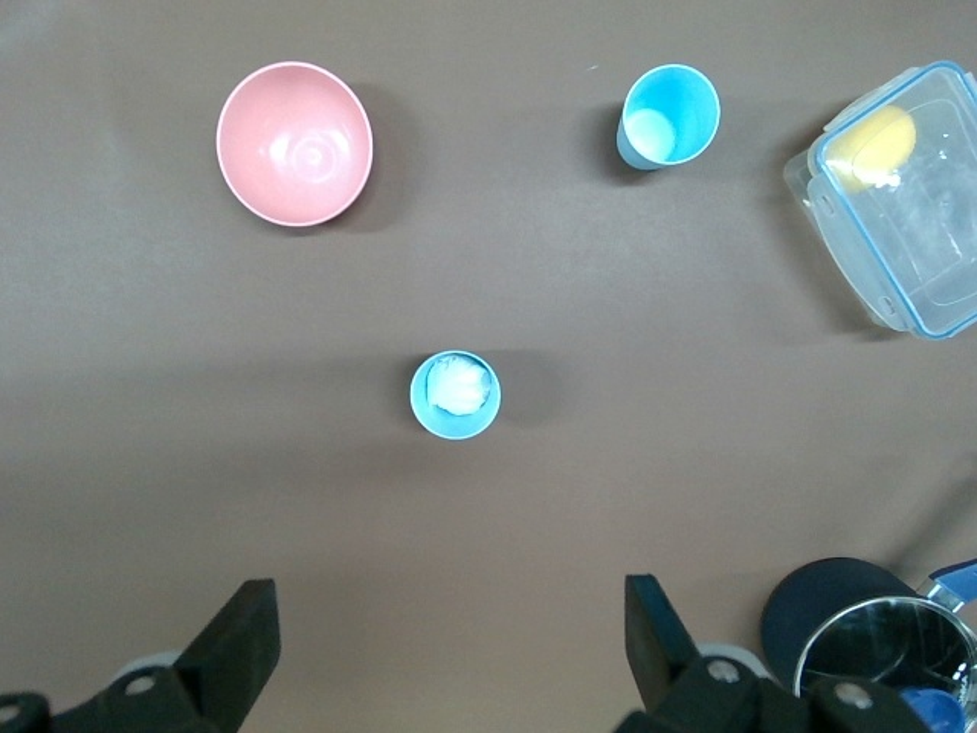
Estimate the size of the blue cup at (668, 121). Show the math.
Real size ≈ 8.9 cm
Edge pixels: (668, 64), (668, 165)
Apparent size = 165 - 64 = 101 px
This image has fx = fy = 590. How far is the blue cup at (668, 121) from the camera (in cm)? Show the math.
Distance from the camera = focal length · real size / apparent size = 590 · 8.9 / 101 = 52.0 cm
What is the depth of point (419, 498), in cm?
60.3
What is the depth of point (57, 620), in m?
0.63
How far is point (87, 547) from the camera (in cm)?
61.7
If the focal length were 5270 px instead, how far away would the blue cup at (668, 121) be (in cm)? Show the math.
Distance from the camera = focal length · real size / apparent size = 5270 · 8.9 / 101 = 464.4 cm
